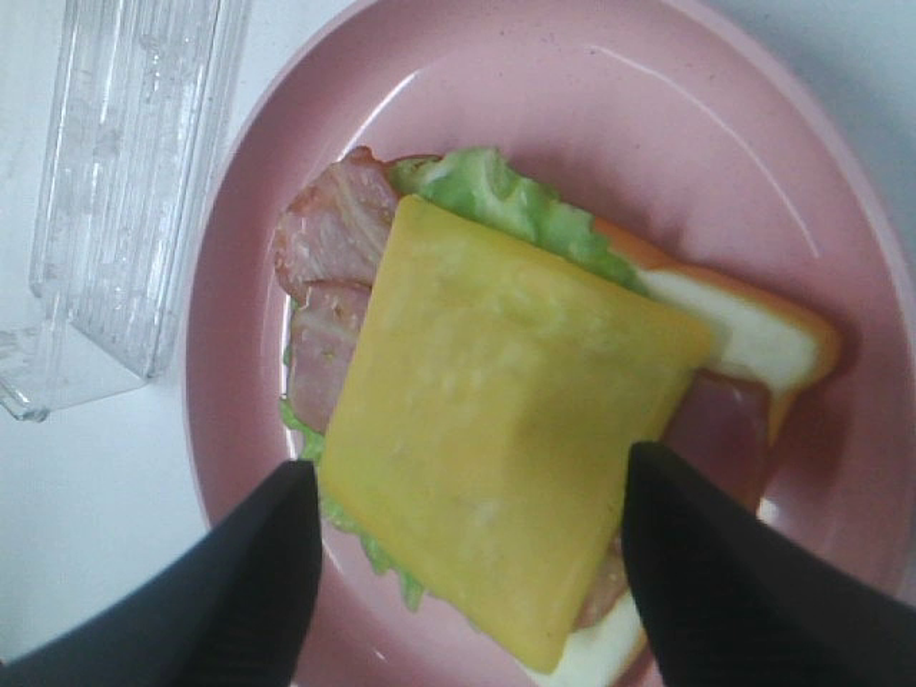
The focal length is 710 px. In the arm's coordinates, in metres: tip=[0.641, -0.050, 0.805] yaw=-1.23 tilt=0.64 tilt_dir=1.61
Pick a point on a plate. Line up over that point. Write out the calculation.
Plate: pixel (644, 106)
Where the gripper would land: (563, 436)
Error right in the picture ~ 0.002 m
Error up in the picture ~ 0.070 m
Picture right, in the arm's axes = (cos(yaw), sin(yaw)) = (cos(-1.23), sin(-1.23)) = (0.334, -0.942)
Picture up, in the arm's axes = (-sin(yaw), cos(yaw)) = (0.942, 0.334)
Move = error right * picture right + error up * picture up = 0.002 * (0.334, -0.942) + 0.070 * (0.942, 0.334) = (0.067, 0.021) m
Goal = tip + move = (0.641, -0.050) + (0.067, 0.021) = (0.708, -0.029) m
Length of the move = sqrt(0.067**2 + 0.021**2) = 0.070 m
Lined up already (within 0.02 m)? 0.070 >= 0.02, so no
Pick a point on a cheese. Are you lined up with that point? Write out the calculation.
Cheese: pixel (510, 372)
Where the gripper would land: (563, 436)
Error right in the picture ~ -0.015 m
Error up in the picture ~ 0.011 m
Picture right, in the arm's axes = (cos(yaw), sin(yaw)) = (cos(-1.23), sin(-1.23)) = (0.334, -0.942)
Picture up, in the arm's axes = (-sin(yaw), cos(yaw)) = (0.942, 0.334)
Move = error right * picture right + error up * picture up = -0.015 * (0.334, -0.942) + 0.011 * (0.942, 0.334) = (0.005, 0.018) m
Goal = tip + move = (0.641, -0.050) + (0.005, 0.018) = (0.646, -0.032) m
Length of the move = sqrt(0.005**2 + 0.018**2) = 0.019 m
Lined up (within 0.02 m)? 0.019 < 0.02, so yes
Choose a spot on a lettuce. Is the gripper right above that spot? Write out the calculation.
Lettuce: pixel (473, 182)
Where the gripper would land: (563, 436)
Error right in the picture ~ -0.032 m
Error up in the picture ~ 0.054 m
Picture right, in the arm's axes = (cos(yaw), sin(yaw)) = (cos(-1.23), sin(-1.23)) = (0.334, -0.942)
Picture up, in the arm's axes = (-sin(yaw), cos(yaw)) = (0.942, 0.334)
Move = error right * picture right + error up * picture up = -0.032 * (0.334, -0.942) + 0.054 * (0.942, 0.334) = (0.040, 0.048) m
Goal = tip + move = (0.641, -0.050) + (0.040, 0.048) = (0.681, -0.002) m
Length of the move = sqrt(0.040**2 + 0.048**2) = 0.062 m
Lined up (within 0.02 m)? 0.062 >= 0.02, so no
